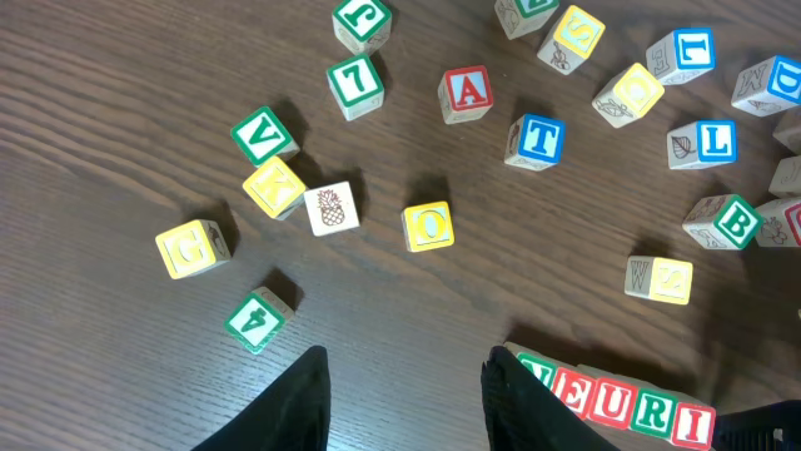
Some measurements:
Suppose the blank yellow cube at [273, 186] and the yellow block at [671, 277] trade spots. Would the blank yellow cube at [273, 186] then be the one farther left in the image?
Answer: No
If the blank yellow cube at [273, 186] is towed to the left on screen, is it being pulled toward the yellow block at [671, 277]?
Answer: No
